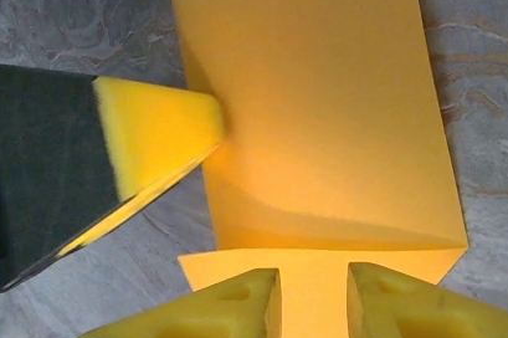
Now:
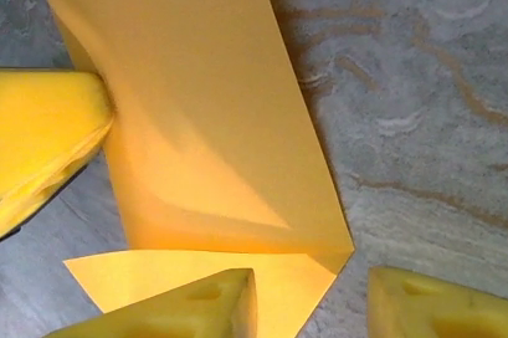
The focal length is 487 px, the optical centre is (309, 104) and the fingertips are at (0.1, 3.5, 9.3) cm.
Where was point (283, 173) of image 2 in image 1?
[405, 183]
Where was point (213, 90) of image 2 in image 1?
[348, 113]
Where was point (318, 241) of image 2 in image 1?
[434, 240]
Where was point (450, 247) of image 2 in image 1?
out of view
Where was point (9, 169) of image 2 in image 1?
[149, 168]
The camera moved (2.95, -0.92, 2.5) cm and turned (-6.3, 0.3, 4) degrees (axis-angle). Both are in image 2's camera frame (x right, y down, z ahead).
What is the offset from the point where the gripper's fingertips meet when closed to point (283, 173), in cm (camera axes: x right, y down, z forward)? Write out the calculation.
Match in image 1: (405, 183)
Lens distortion: small
With the camera's turn undone = (405, 183) rotated by (6.3, -0.3, -4) degrees = (405, 122)
Disparity in x = 405 - 283 = 122 px
Pixels from centre = 405 - 309 = 96 px
Depth = (focal length * move right - pixels from centre * move ahead) / disparity = (487 * 2.95 - 96 * 2.5) / 122 = (1436.65 - 240) / 122 = 1196.65 / 122 = 9.8 cm
Right of the camera = (x - centre x) * depth / focal length = (283 - 309) * 9.8 / 487 = -0.5 cm
Down from the camera = (y - centre y) * depth / focal length = (173 - 104) * 9.8 / 487 = 1.4 cm
Offset = (right, down, depth) - fingertips = (-0.5, 1.4, 9.8) - (0.1, 3.5, 9.3) = (-0.6, -2.1, 0.5) cm
If I closed now, would that point be between the fingertips? maybe
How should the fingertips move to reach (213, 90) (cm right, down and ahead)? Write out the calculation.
Match in image 1: (348, 113)
Lens distortion: small
With the camera's turn undone = (348, 113) rotated by (6.3, -0.3, -4) degrees = (344, 57)
Disparity in x = 344 - 213 = 131 px
Pixels from centre = 344 - 309 = 35 px
Depth = (focal length * move right - pixels from centre * move ahead) / disparity = (487 * 2.95 - 35 * 2.5) / 131 = (1436.65 - 87.5) / 131 = 1349.15 / 131 = 10.3 cm
Right of the camera = (x - centre x) * depth / focal length = (213 - 309) * 10.3 / 487 = -2.0 cm
Down from the camera = (y - centre y) * depth / focal length = (90 - 104) * 10.3 / 487 = -0.3 cm
Offset = (right, down, depth) - fingertips = (-2.0, -0.3, 10.3) - (0.1, 3.5, 9.3) = (-2.1, -3.8, 1.0) cm
If I closed now, would that point be between the fingertips? no
